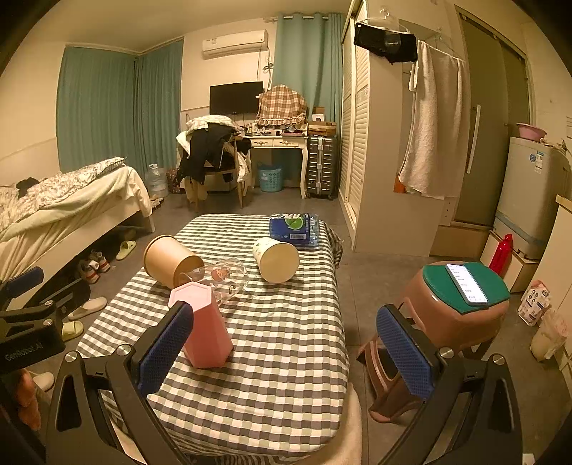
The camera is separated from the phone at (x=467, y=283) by 16.0 in.
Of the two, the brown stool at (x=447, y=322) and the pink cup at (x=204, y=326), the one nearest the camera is the pink cup.
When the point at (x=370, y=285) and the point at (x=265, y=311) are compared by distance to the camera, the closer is the point at (x=265, y=311).
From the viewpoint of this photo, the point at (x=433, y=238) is 51.8 in away.
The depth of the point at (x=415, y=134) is 40.0 in.
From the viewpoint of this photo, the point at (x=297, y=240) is 19.0 in away.
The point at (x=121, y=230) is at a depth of 60.6 in.
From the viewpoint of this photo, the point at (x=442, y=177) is 42.5 in away.
